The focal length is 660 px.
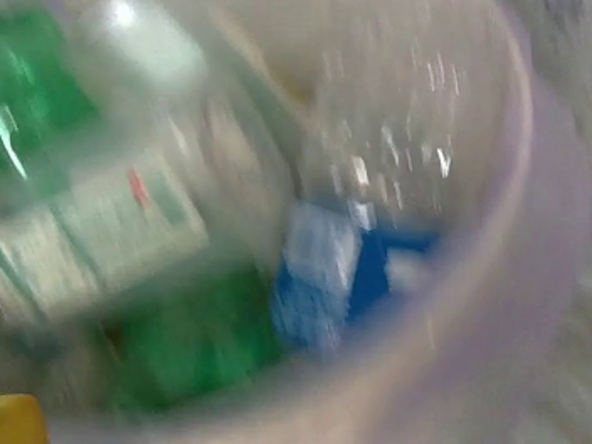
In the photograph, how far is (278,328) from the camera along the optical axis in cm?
22.5

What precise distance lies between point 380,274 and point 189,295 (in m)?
0.064

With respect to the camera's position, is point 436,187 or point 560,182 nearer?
point 560,182

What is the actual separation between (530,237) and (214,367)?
0.104m

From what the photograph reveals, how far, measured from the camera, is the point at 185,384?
20.8 centimetres

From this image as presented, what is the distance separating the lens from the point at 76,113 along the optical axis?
279 millimetres

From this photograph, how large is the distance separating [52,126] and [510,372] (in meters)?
0.203

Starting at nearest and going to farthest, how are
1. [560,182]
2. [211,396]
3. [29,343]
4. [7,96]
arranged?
[560,182]
[211,396]
[29,343]
[7,96]

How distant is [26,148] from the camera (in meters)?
0.278

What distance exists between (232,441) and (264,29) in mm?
235

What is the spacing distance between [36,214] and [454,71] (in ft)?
0.528

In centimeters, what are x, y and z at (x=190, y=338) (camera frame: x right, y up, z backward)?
(-3.3, -3.7, -21.6)

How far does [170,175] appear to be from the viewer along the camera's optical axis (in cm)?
20.6

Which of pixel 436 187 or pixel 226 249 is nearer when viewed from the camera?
pixel 226 249

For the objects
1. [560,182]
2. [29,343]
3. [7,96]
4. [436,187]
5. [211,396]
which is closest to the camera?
[560,182]

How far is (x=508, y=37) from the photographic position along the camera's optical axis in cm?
21.6

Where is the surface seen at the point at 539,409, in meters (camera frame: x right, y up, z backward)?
(0.164, -0.127, -0.438)

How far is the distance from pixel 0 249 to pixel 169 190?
59 millimetres

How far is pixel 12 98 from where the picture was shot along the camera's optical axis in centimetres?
27.8

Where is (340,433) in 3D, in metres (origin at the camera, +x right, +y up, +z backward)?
(0.010, -0.046, -0.145)

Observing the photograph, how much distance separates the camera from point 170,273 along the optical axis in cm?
21.5

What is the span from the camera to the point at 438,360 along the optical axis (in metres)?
0.151

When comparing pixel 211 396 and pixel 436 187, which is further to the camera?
pixel 436 187
